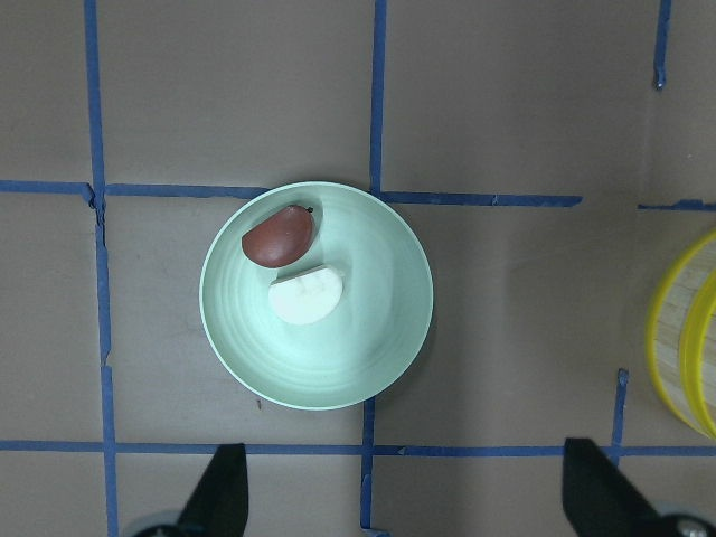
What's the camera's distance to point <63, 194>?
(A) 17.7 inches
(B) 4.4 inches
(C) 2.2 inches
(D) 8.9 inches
A
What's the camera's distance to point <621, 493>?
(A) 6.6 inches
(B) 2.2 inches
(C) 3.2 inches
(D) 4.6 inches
D
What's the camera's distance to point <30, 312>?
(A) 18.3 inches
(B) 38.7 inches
A
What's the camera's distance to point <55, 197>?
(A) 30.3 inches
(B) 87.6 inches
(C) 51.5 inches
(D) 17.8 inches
D
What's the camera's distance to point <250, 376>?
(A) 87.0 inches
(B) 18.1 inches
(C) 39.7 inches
B
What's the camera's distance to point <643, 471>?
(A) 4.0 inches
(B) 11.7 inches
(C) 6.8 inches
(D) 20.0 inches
D
